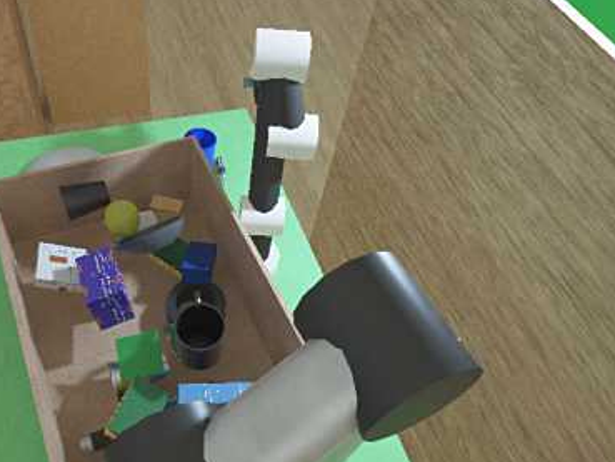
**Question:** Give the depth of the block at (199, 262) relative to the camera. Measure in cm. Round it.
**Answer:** 104 centimeters.

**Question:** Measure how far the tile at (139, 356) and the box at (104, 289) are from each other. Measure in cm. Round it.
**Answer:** 12 centimeters.

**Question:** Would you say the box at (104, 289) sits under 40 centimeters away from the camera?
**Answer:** No.

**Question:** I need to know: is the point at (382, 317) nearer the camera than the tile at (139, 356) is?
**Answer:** Yes.

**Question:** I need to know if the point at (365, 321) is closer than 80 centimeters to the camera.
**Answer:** Yes.

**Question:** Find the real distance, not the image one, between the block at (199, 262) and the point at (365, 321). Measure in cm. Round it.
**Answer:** 68 centimeters.

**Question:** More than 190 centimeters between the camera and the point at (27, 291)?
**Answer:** No.

